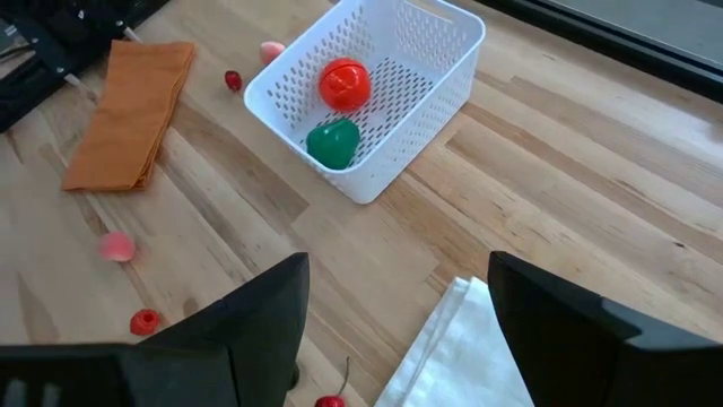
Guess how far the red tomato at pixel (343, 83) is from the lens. From the lens, the red tomato at pixel (343, 83) is about 37.3 cm away.
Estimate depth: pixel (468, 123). In this image, the depth of pixel (468, 123) is roughly 37.9 cm.
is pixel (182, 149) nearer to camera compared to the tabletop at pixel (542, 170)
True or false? false
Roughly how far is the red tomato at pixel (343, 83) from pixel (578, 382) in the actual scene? The red tomato at pixel (343, 83) and pixel (578, 382) sit about 34.9 cm from each other.
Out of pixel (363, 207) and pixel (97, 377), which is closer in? Between pixel (363, 207) and pixel (97, 377), the one that comes first in depth is pixel (97, 377).
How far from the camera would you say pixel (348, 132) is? The distance between the camera and pixel (348, 132) comes out to 36.0 cm.
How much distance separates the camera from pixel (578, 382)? Seen from the camera, pixel (578, 382) lies at a depth of 6.8 cm.
